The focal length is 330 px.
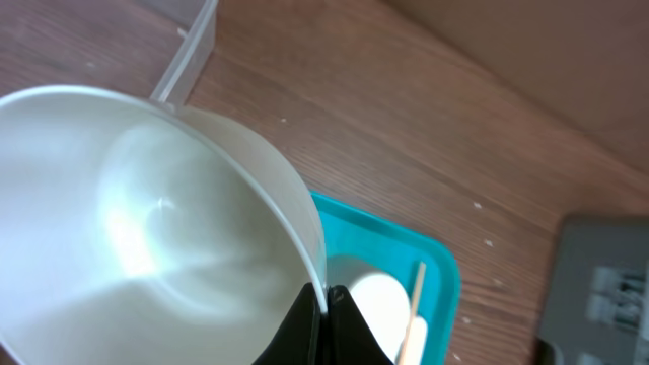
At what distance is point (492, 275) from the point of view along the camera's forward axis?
395 millimetres

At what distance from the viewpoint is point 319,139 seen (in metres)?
0.359

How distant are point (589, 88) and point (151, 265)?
482mm

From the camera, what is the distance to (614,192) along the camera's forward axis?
47.3 centimetres

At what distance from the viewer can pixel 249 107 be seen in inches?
13.51

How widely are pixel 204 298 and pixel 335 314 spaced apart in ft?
0.304

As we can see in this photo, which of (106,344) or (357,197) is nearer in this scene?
(106,344)

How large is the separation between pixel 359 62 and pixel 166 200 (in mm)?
300

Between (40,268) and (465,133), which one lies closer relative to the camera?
(40,268)

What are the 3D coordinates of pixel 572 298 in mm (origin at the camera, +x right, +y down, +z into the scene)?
(285, 133, 376)

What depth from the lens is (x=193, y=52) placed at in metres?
0.237

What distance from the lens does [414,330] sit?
343mm

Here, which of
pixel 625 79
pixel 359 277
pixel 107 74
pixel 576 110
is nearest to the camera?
pixel 359 277

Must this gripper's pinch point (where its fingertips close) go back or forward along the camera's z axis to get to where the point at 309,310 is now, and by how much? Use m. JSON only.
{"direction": "back", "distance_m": 0.020}

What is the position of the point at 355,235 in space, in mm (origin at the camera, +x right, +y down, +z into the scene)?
(32, 56, 352)

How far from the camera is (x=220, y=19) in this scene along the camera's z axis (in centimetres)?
34.8

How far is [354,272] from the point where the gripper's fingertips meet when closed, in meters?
0.195

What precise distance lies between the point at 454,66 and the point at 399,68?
3.23 inches

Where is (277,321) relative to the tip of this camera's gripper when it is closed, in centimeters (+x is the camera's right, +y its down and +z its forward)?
(-1.8, 2.2, 3.7)

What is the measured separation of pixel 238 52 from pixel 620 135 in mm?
494

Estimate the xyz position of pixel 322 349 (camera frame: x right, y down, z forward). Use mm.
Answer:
(-1, 36, 72)

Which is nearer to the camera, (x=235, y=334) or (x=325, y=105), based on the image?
(x=235, y=334)

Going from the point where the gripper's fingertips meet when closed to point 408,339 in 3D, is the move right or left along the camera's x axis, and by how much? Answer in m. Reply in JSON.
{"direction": "right", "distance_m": 0.086}

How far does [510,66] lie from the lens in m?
0.406

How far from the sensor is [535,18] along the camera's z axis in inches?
13.30

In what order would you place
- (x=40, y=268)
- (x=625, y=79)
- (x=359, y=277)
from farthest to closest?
(x=625, y=79) > (x=359, y=277) > (x=40, y=268)

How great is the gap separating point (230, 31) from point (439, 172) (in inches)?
11.18
